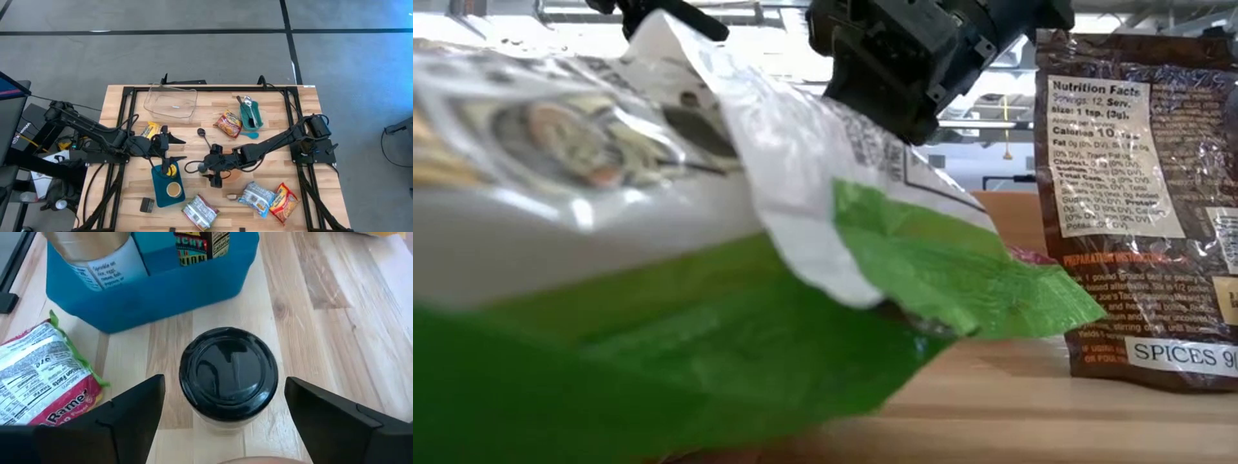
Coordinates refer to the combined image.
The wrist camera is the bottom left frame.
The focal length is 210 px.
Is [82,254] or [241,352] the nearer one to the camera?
[241,352]

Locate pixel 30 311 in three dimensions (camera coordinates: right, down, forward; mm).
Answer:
(-210, -45, 247)

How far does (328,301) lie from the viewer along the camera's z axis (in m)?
0.228

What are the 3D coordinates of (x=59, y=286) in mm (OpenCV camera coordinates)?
(-124, -53, 175)

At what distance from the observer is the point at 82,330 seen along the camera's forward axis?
23.2 cm

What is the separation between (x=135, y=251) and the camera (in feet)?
0.559

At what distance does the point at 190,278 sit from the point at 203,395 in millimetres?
129

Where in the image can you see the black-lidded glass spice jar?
(228, 375)

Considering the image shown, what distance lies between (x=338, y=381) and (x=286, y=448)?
7.8 cm

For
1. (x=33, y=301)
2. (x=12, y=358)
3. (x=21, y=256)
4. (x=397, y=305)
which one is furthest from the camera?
(x=21, y=256)

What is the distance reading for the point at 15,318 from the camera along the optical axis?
0.799ft

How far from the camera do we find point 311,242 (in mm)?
268

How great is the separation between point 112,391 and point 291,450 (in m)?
0.169

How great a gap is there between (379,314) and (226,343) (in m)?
0.212

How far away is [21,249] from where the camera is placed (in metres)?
0.295

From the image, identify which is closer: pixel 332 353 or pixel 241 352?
pixel 241 352

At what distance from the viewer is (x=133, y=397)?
0.253 ft

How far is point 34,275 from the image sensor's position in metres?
0.271
